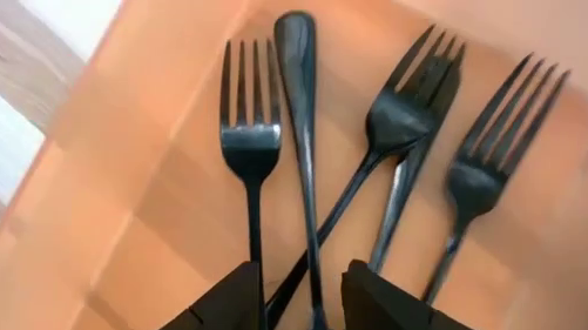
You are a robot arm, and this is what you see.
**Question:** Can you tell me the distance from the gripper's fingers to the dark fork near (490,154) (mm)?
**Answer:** Roughly 119 millimeters

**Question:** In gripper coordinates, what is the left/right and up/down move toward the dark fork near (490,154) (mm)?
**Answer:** Right 92 millimeters; up 20 millimeters

